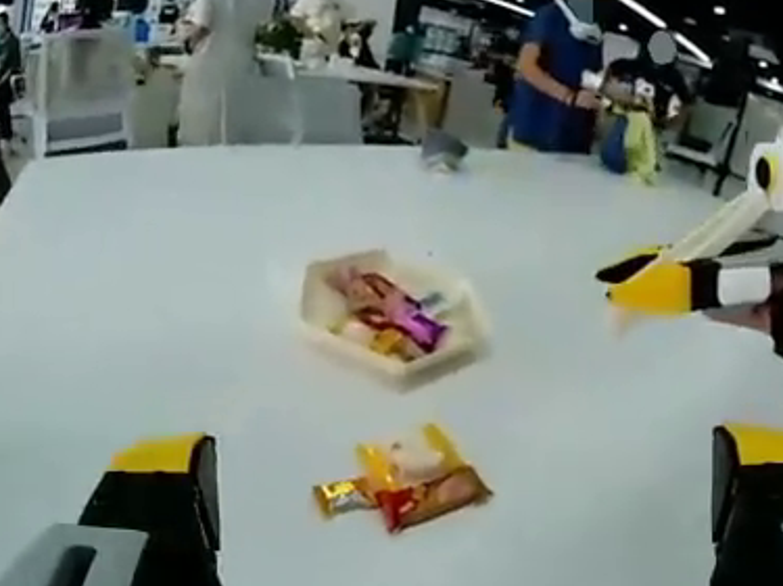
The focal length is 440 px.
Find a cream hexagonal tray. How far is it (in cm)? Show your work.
Pixel: (460, 349)
Opposite edges: (304, 288), (485, 346)
Size in the image = √((485 − 304)² + (346 − 288)²) = 190 px
Real size ≈ 21.2 cm
Distance = focal length × real size / size in the image = 440 × 21.2 / 190 = 49.1 cm
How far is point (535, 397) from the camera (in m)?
0.424
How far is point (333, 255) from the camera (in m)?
0.610
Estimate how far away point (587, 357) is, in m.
0.511
